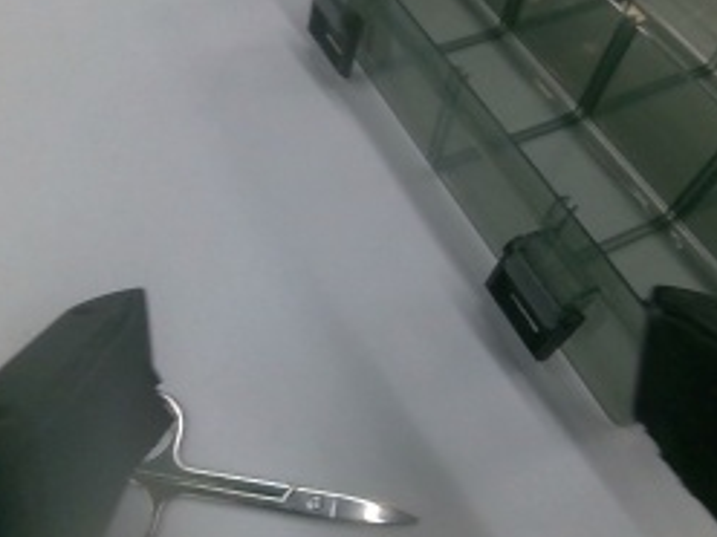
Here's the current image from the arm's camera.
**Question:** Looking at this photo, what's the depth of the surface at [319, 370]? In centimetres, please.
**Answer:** 17 centimetres

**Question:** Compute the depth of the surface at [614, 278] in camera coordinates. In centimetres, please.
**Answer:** 14 centimetres

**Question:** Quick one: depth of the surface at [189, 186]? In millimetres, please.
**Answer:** 196 millimetres

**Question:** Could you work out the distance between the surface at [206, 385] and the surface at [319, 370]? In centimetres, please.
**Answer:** 3 centimetres

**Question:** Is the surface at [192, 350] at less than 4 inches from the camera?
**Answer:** nope

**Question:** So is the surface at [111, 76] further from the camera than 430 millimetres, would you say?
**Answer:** nope

